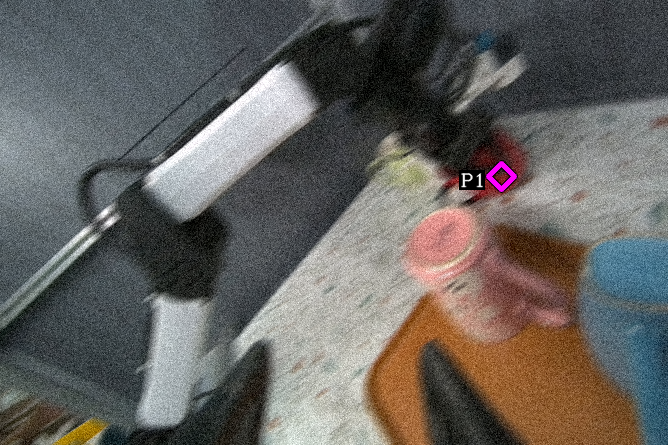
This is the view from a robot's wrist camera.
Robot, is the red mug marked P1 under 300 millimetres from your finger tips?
No

